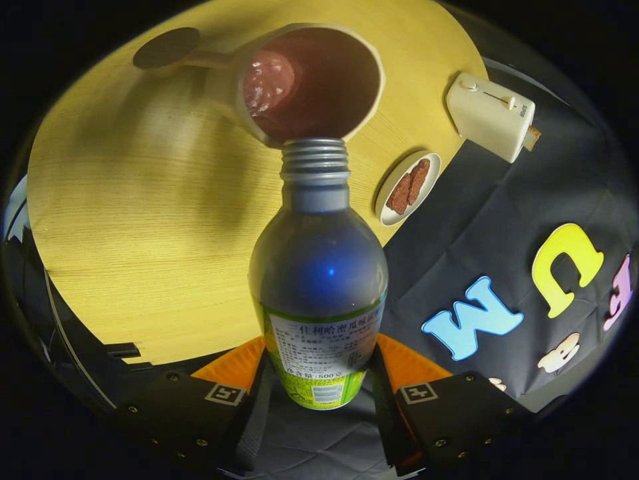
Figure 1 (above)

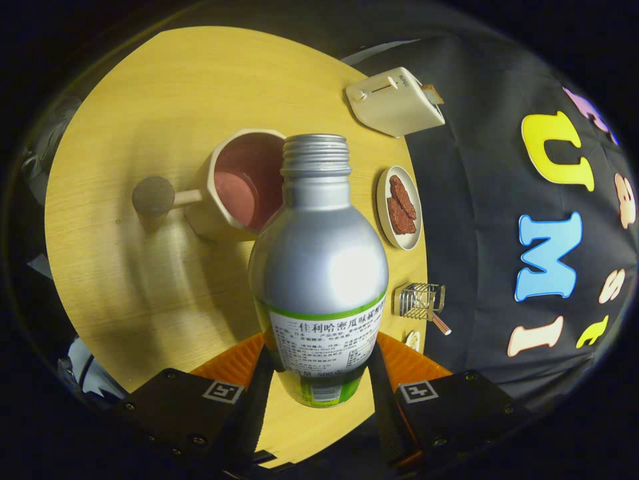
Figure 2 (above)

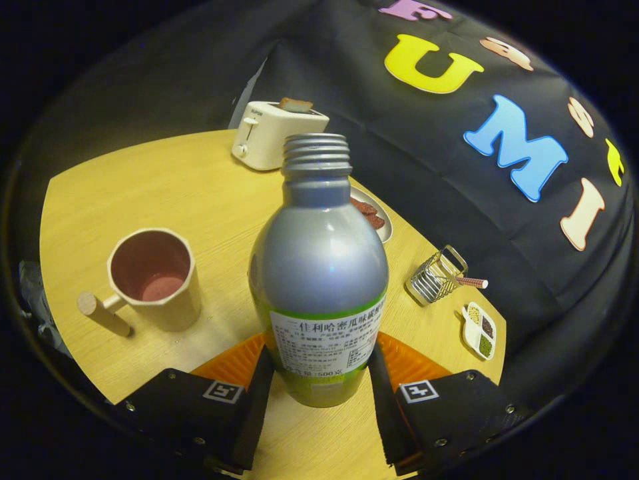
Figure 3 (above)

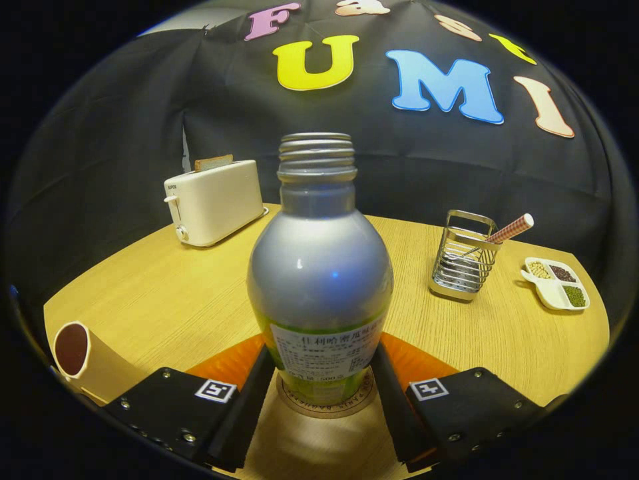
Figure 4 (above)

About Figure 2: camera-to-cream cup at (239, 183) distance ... 9 inches
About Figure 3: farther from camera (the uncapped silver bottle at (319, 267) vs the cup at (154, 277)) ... the cup
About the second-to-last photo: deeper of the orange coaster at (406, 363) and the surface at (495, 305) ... the surface at (495, 305)
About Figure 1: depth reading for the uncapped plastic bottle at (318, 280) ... 3 inches
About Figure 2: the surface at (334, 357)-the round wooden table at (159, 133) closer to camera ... the surface at (334, 357)
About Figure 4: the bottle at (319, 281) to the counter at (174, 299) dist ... 13 inches
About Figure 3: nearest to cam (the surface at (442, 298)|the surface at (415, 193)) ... the surface at (442, 298)
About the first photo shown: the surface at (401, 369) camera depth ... 3 inches
